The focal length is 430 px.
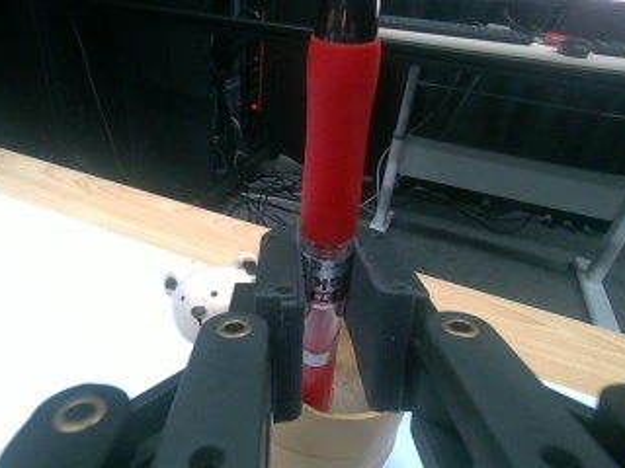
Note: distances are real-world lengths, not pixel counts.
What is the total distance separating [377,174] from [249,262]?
160.2 cm

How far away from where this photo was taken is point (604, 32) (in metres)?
1.232

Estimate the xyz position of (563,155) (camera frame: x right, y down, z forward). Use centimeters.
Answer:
(95.8, -30.4, 170.0)

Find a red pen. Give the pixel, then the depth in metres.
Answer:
(338, 147), 0.083 metres

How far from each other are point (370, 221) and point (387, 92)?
493mm

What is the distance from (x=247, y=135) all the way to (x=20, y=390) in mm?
1766

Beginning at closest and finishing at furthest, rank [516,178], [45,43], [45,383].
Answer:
[45,383], [45,43], [516,178]

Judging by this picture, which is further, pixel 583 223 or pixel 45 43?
pixel 583 223

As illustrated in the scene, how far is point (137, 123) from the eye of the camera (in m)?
1.233

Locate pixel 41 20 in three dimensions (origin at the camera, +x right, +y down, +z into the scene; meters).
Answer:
(-0.694, -0.549, 1.027)

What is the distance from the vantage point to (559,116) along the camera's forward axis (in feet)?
5.379

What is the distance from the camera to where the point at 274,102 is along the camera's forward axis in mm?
1860

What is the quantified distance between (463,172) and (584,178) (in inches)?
13.92

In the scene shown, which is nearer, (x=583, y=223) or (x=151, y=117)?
(x=151, y=117)

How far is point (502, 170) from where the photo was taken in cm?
147.2

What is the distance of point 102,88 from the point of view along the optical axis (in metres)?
1.182

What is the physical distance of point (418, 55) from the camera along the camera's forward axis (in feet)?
2.885

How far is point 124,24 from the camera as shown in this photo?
1.077 m
